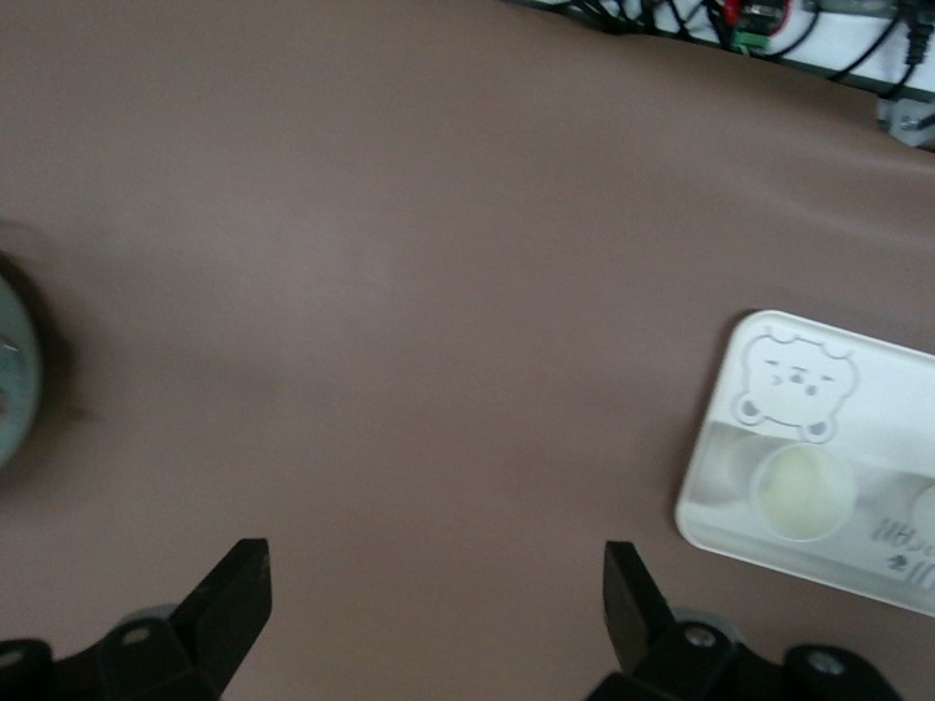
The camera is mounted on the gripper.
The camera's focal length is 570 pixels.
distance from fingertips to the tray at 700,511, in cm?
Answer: The gap is 40.8 centimetres.
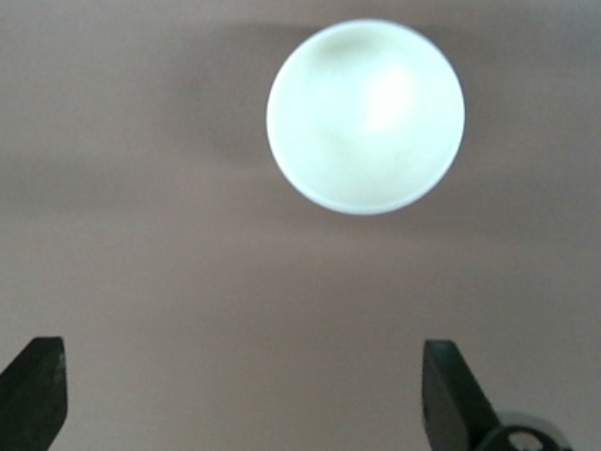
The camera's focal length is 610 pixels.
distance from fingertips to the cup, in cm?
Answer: The gap is 17.0 centimetres.
